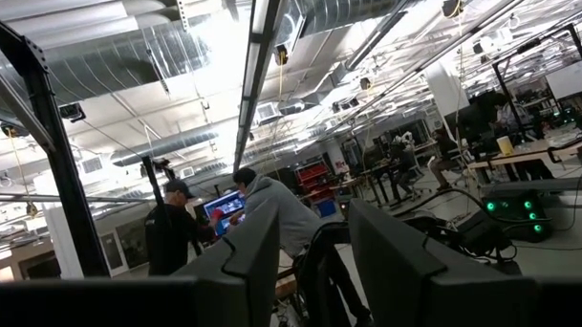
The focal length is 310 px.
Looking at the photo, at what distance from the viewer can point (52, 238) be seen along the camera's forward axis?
15.892 feet

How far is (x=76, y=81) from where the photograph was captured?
2339mm

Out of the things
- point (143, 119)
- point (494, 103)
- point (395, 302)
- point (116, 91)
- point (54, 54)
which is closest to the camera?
point (395, 302)

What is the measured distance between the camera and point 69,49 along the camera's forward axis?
7.239 feet

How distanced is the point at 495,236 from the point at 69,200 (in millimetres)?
840

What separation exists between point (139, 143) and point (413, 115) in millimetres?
5004

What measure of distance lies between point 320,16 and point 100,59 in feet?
6.07

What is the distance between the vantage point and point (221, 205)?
3502mm

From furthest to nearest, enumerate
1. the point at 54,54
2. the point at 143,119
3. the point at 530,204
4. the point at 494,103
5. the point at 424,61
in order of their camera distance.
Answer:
the point at 424,61, the point at 143,119, the point at 494,103, the point at 530,204, the point at 54,54

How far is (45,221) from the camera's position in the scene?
491.2 centimetres

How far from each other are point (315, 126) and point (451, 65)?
2508 mm

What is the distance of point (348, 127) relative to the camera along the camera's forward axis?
6049 mm

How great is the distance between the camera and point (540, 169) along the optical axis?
3.26m

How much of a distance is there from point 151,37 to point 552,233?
4.05m

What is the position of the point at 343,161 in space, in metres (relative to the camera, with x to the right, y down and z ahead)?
(1.010, -0.049, 5.994)

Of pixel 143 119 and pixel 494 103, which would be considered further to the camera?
pixel 143 119

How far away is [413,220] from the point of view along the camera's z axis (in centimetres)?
60.4

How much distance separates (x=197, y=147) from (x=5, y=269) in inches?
135.38

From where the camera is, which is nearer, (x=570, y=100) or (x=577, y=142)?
(x=577, y=142)

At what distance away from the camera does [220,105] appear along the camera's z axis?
16.486 feet

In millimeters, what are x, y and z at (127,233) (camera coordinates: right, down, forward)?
(-2756, 1183, 5214)

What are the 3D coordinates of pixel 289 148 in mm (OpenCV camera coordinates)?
(-38, -286, 5948)
